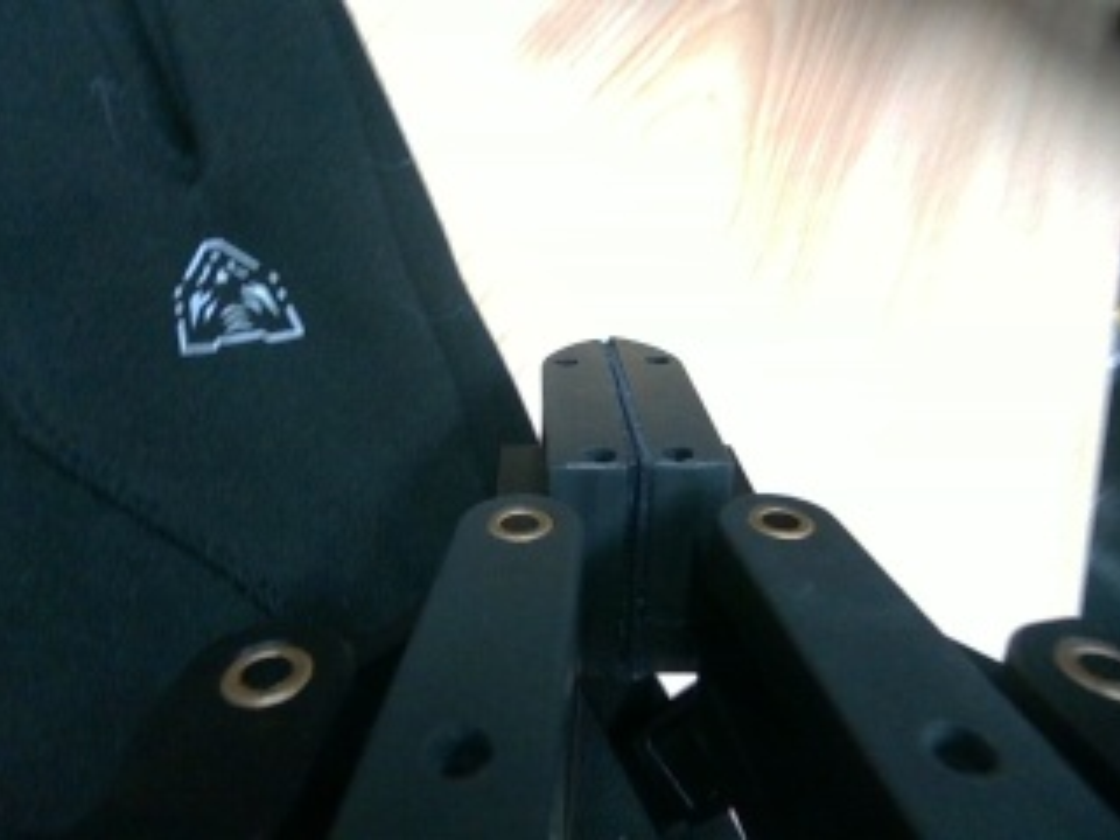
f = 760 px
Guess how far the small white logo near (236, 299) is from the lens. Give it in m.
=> Looks like 0.102 m.
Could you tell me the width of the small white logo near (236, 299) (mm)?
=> 14 mm or so.
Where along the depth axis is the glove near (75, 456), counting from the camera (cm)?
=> Roughly 9.0 cm from the viewpoint.
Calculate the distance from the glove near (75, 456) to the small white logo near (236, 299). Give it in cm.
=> approx 2.8 cm
